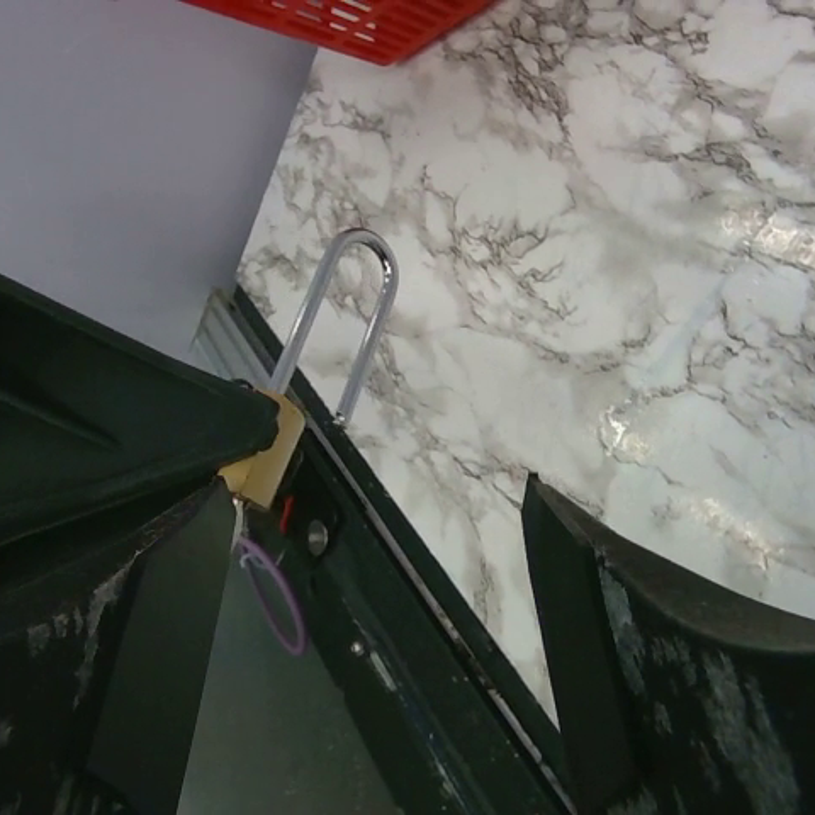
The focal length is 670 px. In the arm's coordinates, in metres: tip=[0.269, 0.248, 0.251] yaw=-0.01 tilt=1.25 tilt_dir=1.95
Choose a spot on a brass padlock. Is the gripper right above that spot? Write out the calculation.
Brass padlock: pixel (253, 479)
Spot straight below the gripper: (788, 515)
Offset right in the picture ≈ -0.023 m
Offset up in the picture ≈ 0.005 m
Picture right, in the arm's axes = (cos(yaw), sin(yaw)) = (cos(-0.01), sin(-0.01)) = (1.000, -0.010)
Picture up, in the arm's axes = (-sin(yaw), cos(yaw)) = (0.010, 1.000)
Move = offset right · picture right + offset up · picture up = -0.023 · (1.000, -0.010) + 0.005 · (0.010, 1.000) = (-0.023, 0.005) m
Target = tip + move = (0.269, 0.248) + (-0.023, 0.005) = (0.246, 0.253) m
Length of the move = √((-0.023)² + 0.005²) = 0.024 m
Lined up (within 0.02 m)? 0.024 ≥ 0.02, so no
